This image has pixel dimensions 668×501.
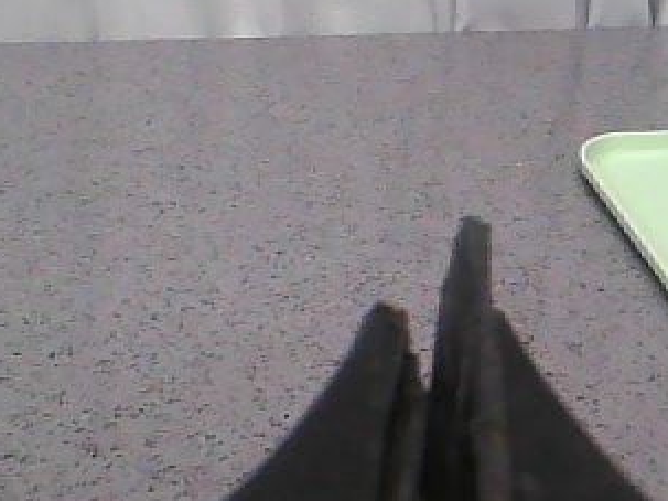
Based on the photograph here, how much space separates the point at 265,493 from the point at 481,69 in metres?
0.68

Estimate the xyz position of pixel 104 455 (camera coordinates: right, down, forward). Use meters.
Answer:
(-0.080, 0.072, 0.407)

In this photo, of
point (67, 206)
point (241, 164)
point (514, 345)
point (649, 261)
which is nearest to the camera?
point (514, 345)

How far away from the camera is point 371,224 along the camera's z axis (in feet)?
1.81

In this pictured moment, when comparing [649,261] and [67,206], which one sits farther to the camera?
[67,206]

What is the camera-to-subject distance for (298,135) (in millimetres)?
646

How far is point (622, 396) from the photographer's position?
43.1 centimetres

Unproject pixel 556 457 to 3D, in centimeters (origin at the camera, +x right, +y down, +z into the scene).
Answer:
(1.8, 1.7, 8.7)

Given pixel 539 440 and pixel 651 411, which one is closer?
pixel 539 440

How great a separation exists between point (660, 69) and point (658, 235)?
25.6cm

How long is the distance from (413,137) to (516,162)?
0.220 feet

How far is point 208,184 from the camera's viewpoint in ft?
1.93

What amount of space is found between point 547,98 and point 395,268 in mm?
242

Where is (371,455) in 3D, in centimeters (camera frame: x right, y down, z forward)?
(0.3, 1.6, 8.9)

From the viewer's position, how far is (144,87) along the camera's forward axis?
70.8 cm

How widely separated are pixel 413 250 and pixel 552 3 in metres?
0.37

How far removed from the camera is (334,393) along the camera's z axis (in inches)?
4.05

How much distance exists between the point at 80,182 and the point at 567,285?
0.867 feet

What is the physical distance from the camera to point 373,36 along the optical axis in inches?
31.48

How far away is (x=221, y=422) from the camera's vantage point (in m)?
0.42

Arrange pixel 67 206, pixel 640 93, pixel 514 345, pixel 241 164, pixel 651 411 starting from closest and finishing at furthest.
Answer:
pixel 514 345 < pixel 651 411 < pixel 67 206 < pixel 241 164 < pixel 640 93

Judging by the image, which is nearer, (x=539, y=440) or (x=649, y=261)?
(x=539, y=440)

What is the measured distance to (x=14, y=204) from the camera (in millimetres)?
569
